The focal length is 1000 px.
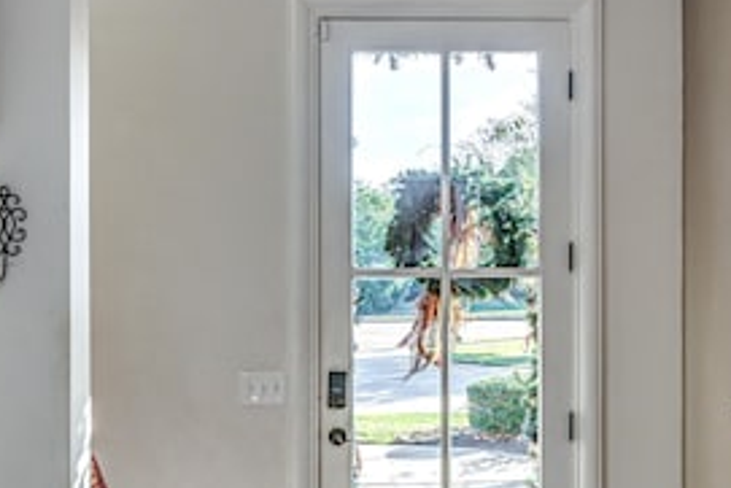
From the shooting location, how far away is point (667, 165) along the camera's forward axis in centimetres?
315

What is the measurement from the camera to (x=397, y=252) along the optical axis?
321 cm

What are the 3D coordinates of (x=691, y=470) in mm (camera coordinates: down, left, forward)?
(706, -1017, 3011)

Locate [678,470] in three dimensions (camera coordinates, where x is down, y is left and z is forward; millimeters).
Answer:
(730, -1008, 3116)

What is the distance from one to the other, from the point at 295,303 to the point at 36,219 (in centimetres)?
122

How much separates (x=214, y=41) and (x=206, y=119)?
250 millimetres

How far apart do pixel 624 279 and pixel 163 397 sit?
1.53 m

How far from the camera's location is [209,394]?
10.6ft

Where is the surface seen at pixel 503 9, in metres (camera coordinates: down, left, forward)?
(-0.75, -0.44, 3.19)

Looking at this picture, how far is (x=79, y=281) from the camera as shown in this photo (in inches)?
84.5

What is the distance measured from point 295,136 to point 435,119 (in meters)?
0.45

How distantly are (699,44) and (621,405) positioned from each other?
115 cm

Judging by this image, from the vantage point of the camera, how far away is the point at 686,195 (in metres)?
3.10

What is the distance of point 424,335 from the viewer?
3183mm

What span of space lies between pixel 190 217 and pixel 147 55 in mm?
534

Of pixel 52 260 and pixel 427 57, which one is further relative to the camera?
pixel 427 57

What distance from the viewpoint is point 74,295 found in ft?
6.92

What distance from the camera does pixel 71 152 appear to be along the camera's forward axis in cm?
210

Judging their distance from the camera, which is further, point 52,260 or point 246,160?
point 246,160

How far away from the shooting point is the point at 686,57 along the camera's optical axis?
3.12 m

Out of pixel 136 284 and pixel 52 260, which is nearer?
pixel 52 260
